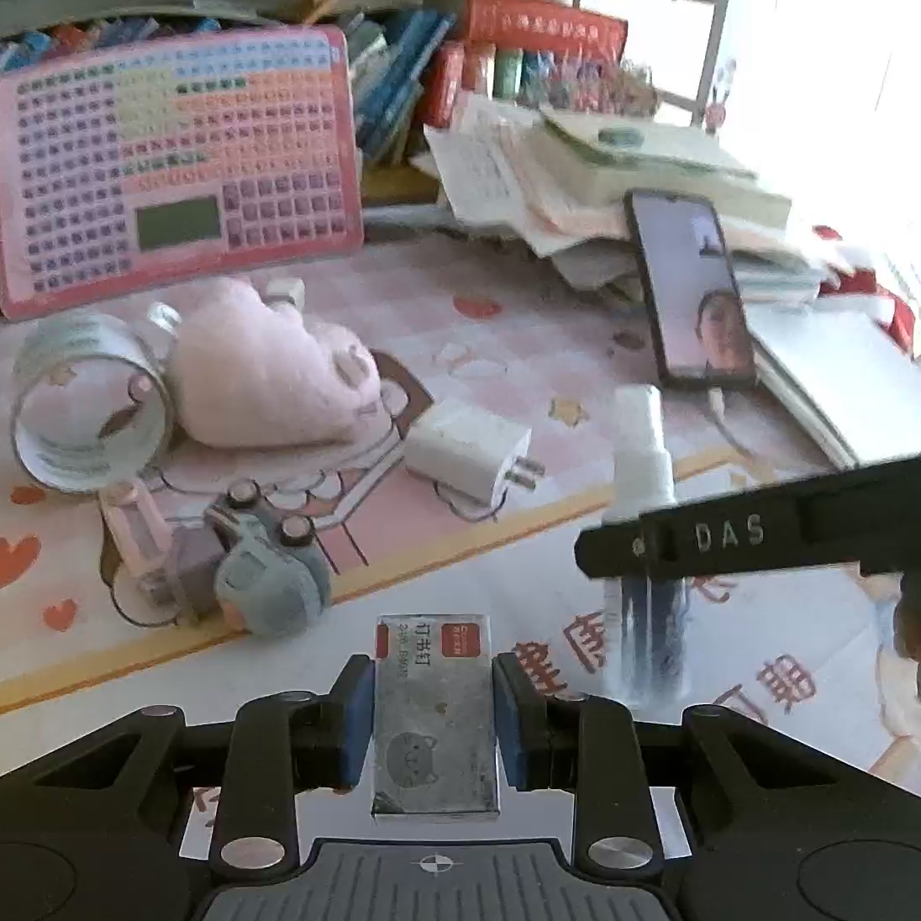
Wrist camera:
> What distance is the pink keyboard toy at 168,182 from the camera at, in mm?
419 mm
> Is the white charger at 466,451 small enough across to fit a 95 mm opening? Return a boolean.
True
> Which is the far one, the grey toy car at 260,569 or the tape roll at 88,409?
The tape roll
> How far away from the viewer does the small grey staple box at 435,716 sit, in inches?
5.5 in
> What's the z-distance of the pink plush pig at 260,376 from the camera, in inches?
10.9 in
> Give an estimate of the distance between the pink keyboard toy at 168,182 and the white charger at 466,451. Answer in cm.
35.2 cm
